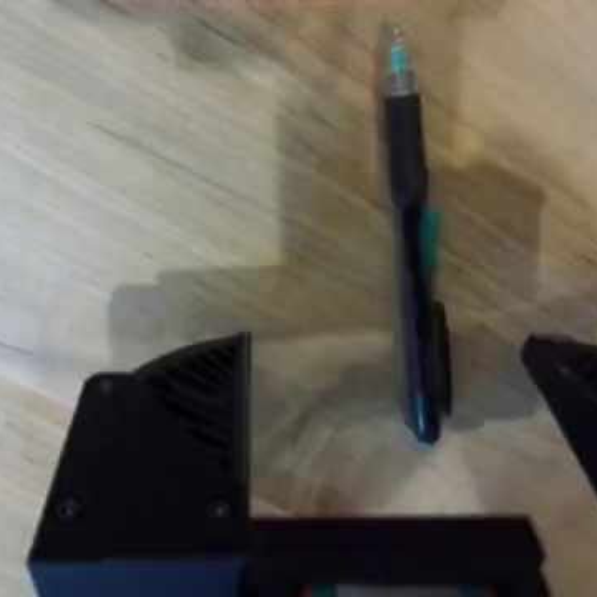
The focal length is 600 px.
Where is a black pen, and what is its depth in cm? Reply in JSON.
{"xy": [422, 317], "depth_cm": 21.1}
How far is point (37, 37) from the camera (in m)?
0.173
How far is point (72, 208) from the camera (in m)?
0.191
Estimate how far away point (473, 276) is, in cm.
21.7
